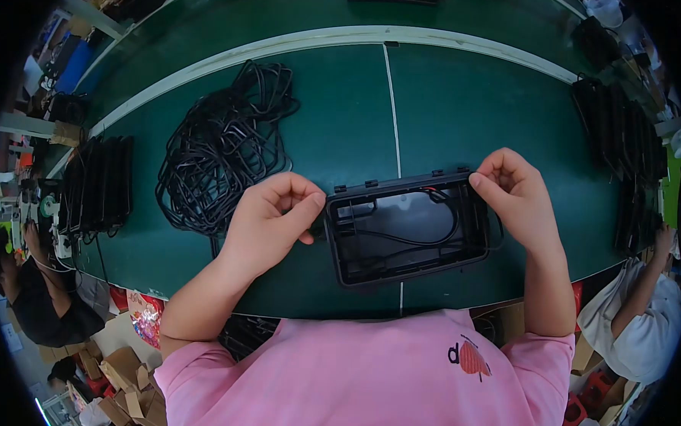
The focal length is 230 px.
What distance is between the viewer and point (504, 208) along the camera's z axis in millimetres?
189

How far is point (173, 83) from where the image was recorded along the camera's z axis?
1.053 feet

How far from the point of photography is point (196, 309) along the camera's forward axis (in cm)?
21.3

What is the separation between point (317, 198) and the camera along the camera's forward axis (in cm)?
21.8

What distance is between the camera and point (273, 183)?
0.675ft

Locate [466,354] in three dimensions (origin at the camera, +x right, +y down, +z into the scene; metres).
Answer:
(0.128, 0.142, 0.178)

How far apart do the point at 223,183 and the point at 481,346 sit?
1.346 ft

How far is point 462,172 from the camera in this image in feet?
0.76

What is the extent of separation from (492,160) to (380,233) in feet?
0.49

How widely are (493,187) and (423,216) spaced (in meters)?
0.09

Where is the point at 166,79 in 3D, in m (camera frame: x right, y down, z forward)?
(-0.369, -0.287, 0.331)

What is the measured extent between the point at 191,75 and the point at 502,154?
50.8 centimetres

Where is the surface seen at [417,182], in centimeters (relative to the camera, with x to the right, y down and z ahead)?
(7.9, -3.2, 23.0)

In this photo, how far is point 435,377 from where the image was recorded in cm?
15.9

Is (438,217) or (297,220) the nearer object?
(297,220)

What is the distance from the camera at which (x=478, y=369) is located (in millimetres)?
163

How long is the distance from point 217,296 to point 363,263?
167 mm

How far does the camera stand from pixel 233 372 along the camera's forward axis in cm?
19.9

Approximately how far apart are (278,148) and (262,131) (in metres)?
0.04
